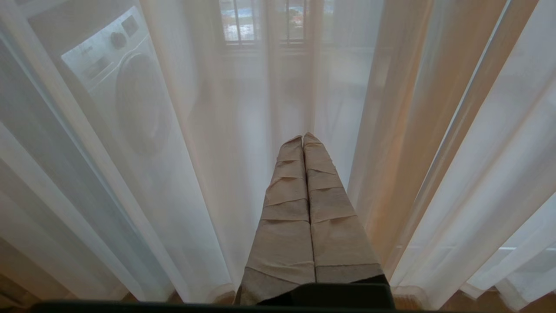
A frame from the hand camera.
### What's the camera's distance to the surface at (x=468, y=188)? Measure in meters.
0.616 m.

